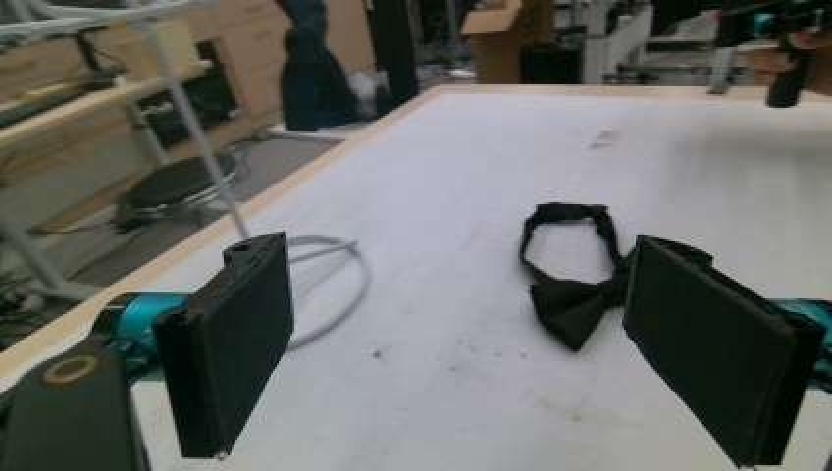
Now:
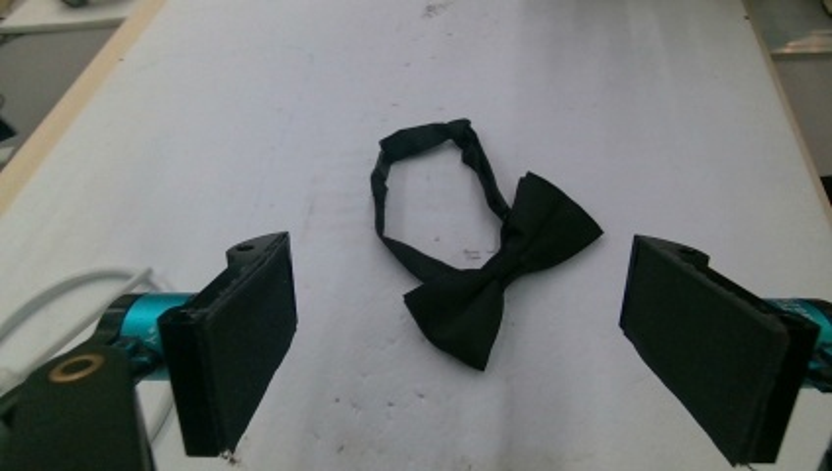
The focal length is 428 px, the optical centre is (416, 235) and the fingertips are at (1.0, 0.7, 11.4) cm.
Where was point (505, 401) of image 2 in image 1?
[588, 375]
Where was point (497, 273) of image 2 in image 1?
[602, 290]
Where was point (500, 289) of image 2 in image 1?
[603, 303]
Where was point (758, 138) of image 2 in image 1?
out of view
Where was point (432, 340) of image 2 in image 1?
[544, 323]
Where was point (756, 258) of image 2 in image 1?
out of view
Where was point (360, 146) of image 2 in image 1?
[519, 210]
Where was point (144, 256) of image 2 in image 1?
[353, 236]
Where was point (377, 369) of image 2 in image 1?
[494, 333]
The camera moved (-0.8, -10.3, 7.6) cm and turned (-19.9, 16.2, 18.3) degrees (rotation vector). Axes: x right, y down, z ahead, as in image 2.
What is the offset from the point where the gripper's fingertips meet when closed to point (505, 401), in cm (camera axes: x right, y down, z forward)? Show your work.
Match in image 1: (588, 375)
Lens distortion: small
With the camera's turn undone = (588, 375) rotated by (19.9, -16.2, -18.3) degrees = (465, 183)
Shift in y = 183 − 401 = -218 px
Pixels from centre = 183 − 235 = -52 px
Depth = (focal length × move down − pixels from centre × move ahead) / shift = (428 × (-10.3) − (-52) × 7.6) / (-218) = (-4408.4 − (-395.2)) / (-218) = -4013.2 / (-218) = 18.4 cm
Right of the camera = (x − centre x) × depth / focal length = (505 − 416) × 18.4 / 428 = 3.8 cm
Down from the camera = (y − centre y) × depth / focal length = (401 − 235) × 18.4 / 428 = 7.1 cm
Offset = (right, down, depth) − fingertips = (3.8, 7.1, 18.4) − (1.0, 0.7, 11.4) = (2.8, 6.4, 7.0) cm
Between the fingers? no
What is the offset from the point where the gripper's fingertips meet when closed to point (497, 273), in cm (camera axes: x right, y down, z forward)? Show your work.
Match in image 1: (602, 290)
Lens distortion: small
With the camera's turn undone = (602, 290) rotated by (19.9, -16.2, -18.3) degrees = (460, 102)
Shift in y = 102 − 273 = -171 px
Pixels from centre = 102 − 235 = -133 px
Depth = (focal length × move down − pixels from centre × move ahead) / shift = (428 × (-10.3) − (-133) × 7.6) / (-171) = (-4408.4 − (-1010.8)) / (-171) = -3397.6 / (-171) = 19.9 cm
Right of the camera = (x − centre x) × depth / focal length = (497 − 416) × 19.9 / 428 = 3.8 cm
Down from the camera = (y − centre y) × depth / focal length = (273 − 235) × 19.9 / 428 = 1.8 cm
Offset = (right, down, depth) − fingertips = (3.8, 1.8, 19.9) − (1.0, 0.7, 11.4) = (2.8, 1.1, 8.5) cm
Between the fingers? no
